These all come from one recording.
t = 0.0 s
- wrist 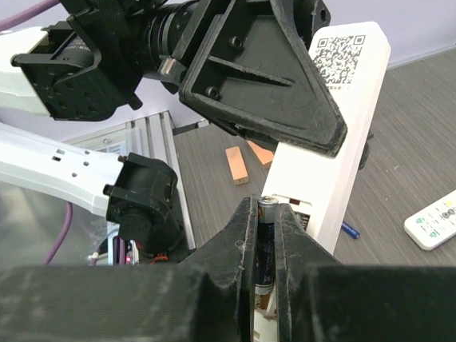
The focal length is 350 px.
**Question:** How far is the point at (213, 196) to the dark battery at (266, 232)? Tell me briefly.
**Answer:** About 43.9 centimetres.

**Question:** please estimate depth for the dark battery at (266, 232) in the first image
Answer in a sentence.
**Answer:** The depth is 12.9 centimetres.

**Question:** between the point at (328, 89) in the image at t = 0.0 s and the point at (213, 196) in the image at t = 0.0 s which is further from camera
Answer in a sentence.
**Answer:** The point at (213, 196) in the image at t = 0.0 s, it's more distant.

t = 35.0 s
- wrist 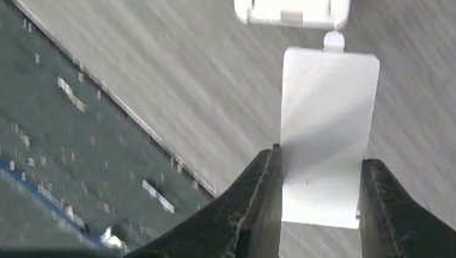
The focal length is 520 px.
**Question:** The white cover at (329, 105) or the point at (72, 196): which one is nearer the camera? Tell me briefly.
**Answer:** The white cover at (329, 105), it seems.

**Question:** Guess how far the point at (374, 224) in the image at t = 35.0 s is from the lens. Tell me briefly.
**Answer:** 9.5 centimetres from the camera.

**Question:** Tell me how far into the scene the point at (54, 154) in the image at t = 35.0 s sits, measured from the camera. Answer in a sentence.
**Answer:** That's 23.2 centimetres.

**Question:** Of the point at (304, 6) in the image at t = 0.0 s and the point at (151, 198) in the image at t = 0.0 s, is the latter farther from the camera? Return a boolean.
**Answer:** true

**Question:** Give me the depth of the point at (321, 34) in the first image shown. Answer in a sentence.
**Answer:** It's roughly 16.5 centimetres from the lens.

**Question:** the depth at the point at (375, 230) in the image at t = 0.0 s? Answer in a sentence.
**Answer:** That's 46.0 centimetres.

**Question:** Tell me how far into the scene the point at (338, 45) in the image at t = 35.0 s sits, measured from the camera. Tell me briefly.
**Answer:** 12.1 centimetres or so.

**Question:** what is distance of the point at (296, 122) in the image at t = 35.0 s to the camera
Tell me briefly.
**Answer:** Maybe 13.6 centimetres.

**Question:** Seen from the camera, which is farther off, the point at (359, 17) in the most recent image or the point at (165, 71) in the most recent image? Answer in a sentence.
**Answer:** The point at (165, 71) in the most recent image lies farther out.

